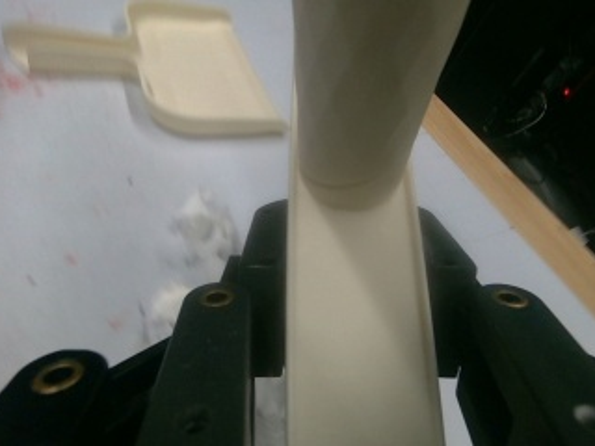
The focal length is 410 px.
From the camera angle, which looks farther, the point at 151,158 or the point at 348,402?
the point at 151,158

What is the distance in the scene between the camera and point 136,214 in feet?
0.78

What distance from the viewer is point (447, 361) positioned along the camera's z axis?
77mm

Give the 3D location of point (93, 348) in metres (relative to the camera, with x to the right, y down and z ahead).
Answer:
(-0.092, 0.057, 0.184)

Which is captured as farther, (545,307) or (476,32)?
(476,32)

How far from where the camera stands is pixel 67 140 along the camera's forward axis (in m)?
0.26

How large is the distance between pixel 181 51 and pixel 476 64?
1.30 metres

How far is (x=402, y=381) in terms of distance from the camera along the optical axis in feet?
0.23

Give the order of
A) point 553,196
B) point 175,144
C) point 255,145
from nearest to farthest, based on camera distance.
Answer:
1. point 175,144
2. point 255,145
3. point 553,196

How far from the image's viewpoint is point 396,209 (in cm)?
8.9

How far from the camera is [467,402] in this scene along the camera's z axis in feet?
0.23

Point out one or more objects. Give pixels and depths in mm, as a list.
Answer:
- brush (361, 279): 80 mm

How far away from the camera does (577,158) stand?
154.6 centimetres

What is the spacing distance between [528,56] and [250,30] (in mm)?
1374

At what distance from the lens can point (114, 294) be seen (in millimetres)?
203

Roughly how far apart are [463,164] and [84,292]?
13.65 inches

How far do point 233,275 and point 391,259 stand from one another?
0.03 metres

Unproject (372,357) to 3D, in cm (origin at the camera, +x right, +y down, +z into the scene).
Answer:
(1.3, 2.4, 7.1)
